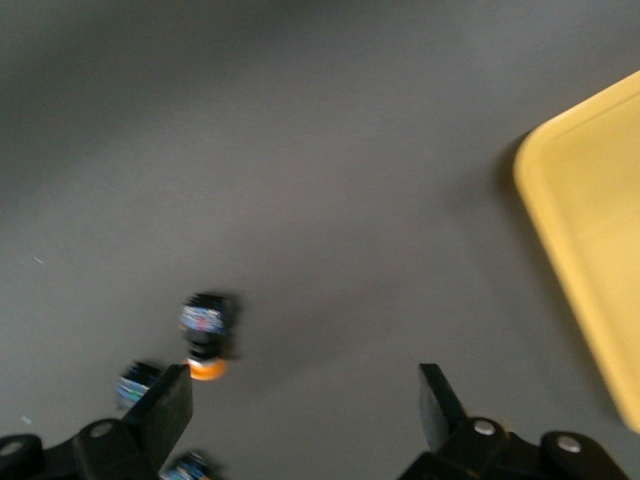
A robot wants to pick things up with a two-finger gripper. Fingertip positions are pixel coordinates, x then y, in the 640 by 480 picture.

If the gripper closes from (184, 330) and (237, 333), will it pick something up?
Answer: Yes

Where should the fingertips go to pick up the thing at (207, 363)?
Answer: [[175, 334], [247, 336]]

